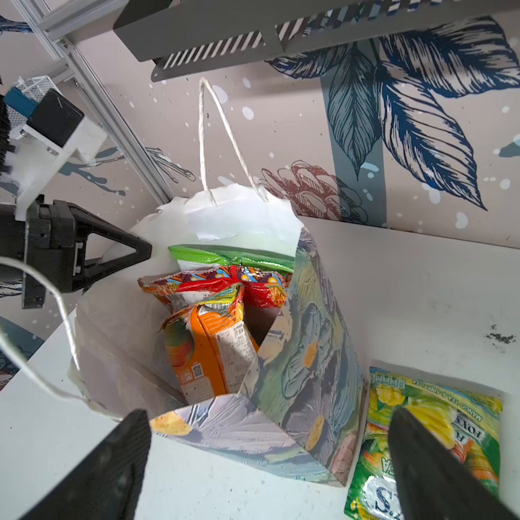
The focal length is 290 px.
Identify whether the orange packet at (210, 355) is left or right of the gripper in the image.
That's left.
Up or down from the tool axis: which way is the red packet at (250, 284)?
For pointing at the red packet at (250, 284), the required vertical shift in the gripper's own frame is down.
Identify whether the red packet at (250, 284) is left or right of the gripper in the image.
That's left.
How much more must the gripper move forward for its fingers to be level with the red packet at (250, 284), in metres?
Close to 0.169 m.
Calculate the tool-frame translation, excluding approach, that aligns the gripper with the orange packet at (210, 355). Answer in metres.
Move 0.056 m to the left and 0.112 m down.
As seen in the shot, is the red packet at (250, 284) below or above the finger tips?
In the shot, the red packet at (250, 284) is above the finger tips.
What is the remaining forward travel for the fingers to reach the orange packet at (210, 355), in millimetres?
That'd be 143 mm.
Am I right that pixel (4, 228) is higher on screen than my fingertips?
Yes.
